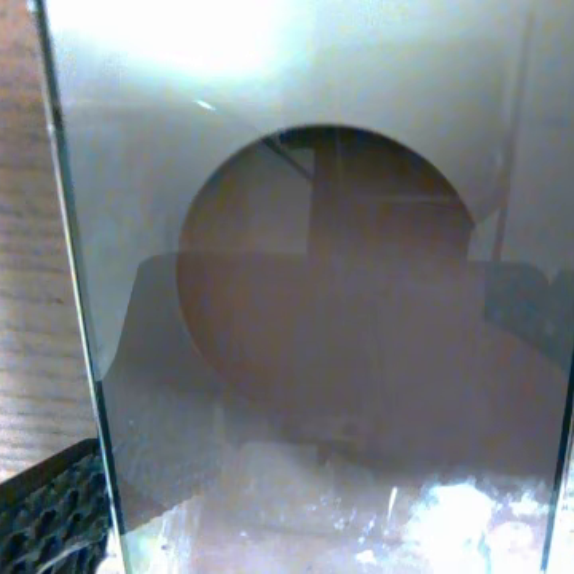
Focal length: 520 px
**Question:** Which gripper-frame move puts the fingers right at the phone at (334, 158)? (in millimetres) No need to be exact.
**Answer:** 3 left, then 55 up, then 9 forward

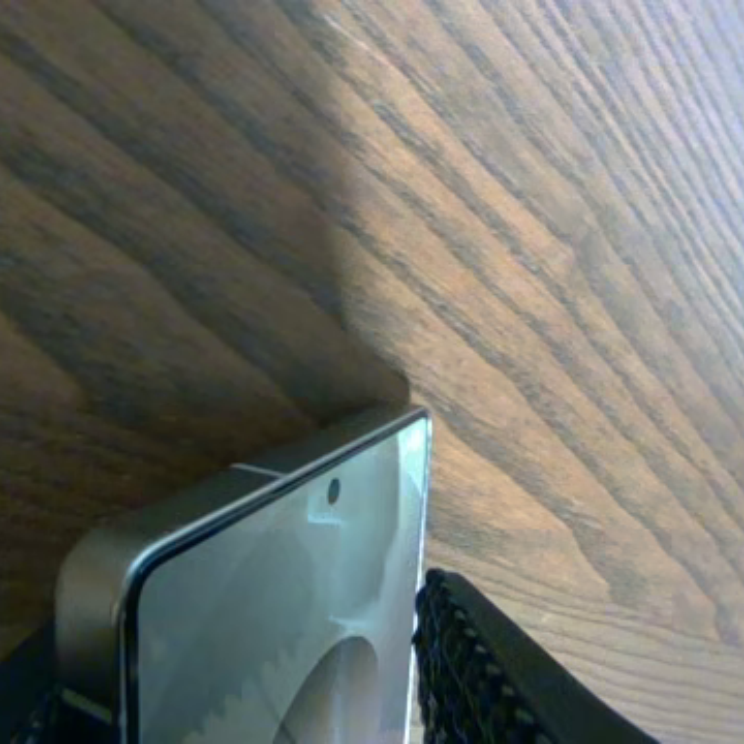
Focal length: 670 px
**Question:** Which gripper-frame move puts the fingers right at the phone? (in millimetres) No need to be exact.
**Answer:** 4 left, then 18 up, then 16 back

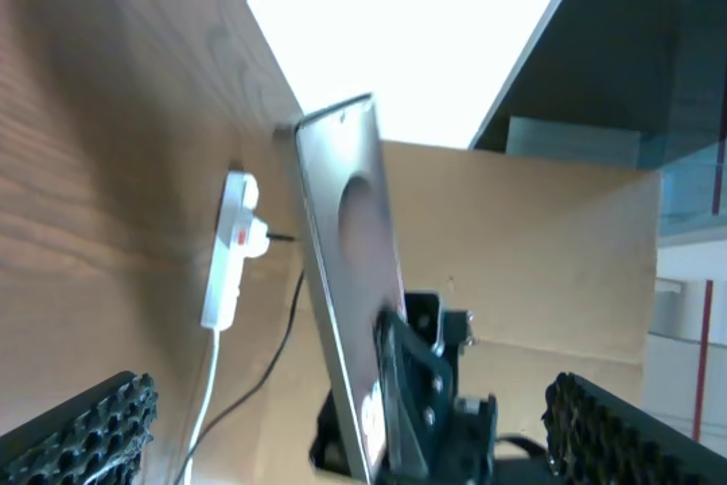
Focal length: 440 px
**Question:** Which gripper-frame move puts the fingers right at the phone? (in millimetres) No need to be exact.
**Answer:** 8 left, then 33 up, then 89 forward

